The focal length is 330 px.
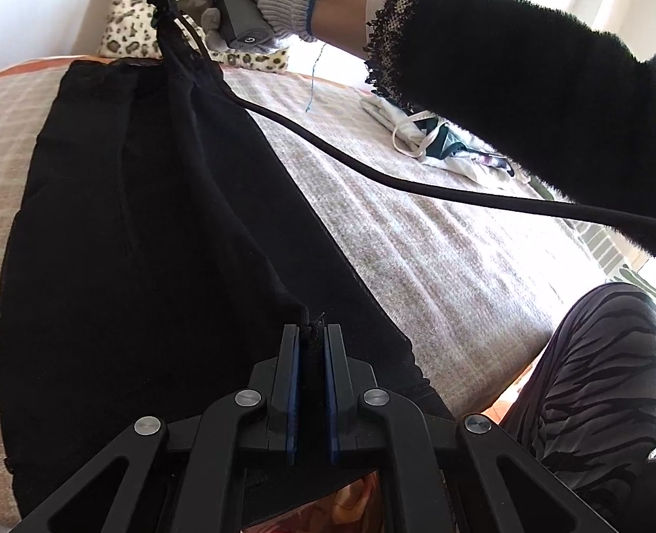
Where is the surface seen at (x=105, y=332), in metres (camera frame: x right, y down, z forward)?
(-0.101, 0.032, 0.124)

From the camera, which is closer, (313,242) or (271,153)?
(313,242)

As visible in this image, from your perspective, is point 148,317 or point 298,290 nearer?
point 148,317

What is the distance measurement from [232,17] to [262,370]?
23.6cm

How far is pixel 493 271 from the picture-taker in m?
0.294

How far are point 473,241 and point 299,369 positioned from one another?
0.896 ft

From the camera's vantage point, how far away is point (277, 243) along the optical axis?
0.668 ft

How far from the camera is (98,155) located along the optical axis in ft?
0.643

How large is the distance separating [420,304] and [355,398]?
147 mm

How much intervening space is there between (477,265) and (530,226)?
0.255 meters

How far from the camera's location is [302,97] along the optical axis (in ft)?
1.498

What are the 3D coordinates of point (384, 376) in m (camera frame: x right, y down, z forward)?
(0.029, 0.056, 0.159)

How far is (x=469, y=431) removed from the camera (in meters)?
0.067

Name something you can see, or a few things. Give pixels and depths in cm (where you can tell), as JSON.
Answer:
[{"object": "black cable", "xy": [371, 168]}, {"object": "black garment", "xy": [147, 226], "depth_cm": 17.3}]

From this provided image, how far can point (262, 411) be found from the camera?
0.078m

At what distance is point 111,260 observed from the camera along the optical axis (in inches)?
5.85

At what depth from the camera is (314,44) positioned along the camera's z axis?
24.84 inches

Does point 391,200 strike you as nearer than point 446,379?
No
